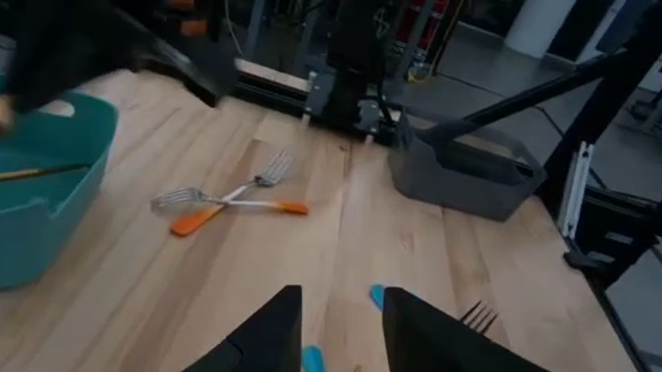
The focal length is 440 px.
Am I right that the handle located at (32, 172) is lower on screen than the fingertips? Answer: No.
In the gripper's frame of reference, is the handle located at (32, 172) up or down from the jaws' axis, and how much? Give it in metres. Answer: 0.026 metres down.
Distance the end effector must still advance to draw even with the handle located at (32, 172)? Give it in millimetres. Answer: 296 millimetres forward.
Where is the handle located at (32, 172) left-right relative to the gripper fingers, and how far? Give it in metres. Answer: 0.266 metres left.
